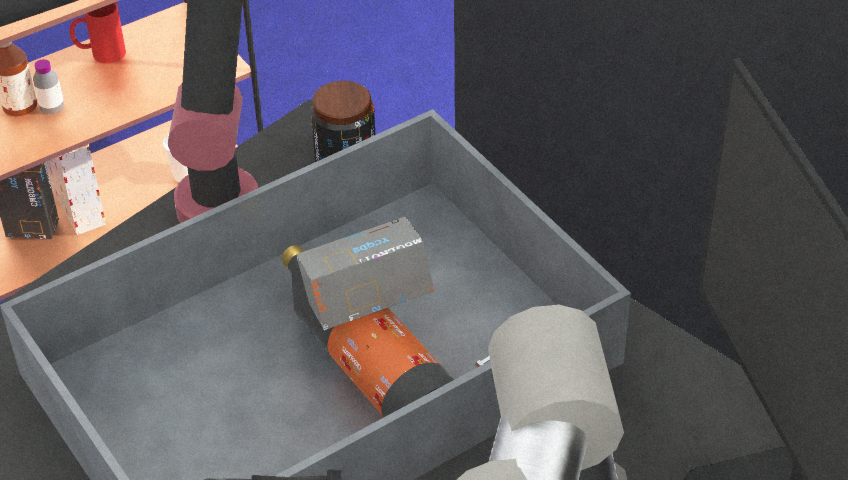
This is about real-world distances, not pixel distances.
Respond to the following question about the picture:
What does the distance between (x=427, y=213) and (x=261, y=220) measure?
23.3cm

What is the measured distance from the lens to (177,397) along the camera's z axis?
1.907m

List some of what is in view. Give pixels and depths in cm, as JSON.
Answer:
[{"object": "jar", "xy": [340, 117], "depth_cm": 210.0}]

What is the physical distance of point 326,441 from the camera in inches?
73.06

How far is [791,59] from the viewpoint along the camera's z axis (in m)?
2.049

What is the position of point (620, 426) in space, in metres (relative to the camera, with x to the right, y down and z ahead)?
(0.174, 0.165, 1.437)

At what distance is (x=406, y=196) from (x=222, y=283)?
277 millimetres

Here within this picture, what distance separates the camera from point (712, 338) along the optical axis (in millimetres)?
2467

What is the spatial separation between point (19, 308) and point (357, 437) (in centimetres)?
44.3

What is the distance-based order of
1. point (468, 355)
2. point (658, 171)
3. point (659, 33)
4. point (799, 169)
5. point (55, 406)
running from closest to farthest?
point (799, 169) < point (55, 406) < point (468, 355) < point (659, 33) < point (658, 171)

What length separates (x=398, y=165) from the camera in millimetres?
2103

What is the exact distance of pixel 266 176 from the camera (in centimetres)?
218.4

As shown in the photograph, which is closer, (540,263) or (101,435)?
(101,435)

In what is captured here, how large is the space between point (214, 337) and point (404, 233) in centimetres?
28.6

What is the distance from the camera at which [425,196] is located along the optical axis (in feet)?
7.038

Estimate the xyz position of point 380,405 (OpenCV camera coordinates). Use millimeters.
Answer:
(-49, 186, 1828)

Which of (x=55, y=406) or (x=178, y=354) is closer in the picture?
(x=55, y=406)

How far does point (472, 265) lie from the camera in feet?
6.734
